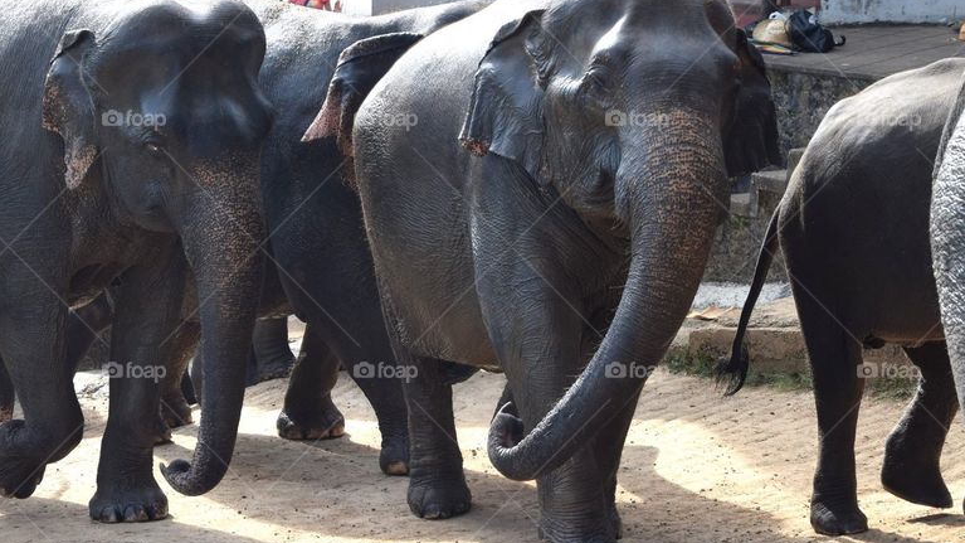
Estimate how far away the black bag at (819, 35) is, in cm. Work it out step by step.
Opposite edges: (792, 11), (840, 46)
Physical size ≈ 37.4 cm
Apparent size = √((840 - 792)² + (46 - 11)²) = 59 px
Focal length ≈ 1900 px
Depth = focal length × physical size / apparent size = 1900 × 37.4 / 59 = 1204.4 cm
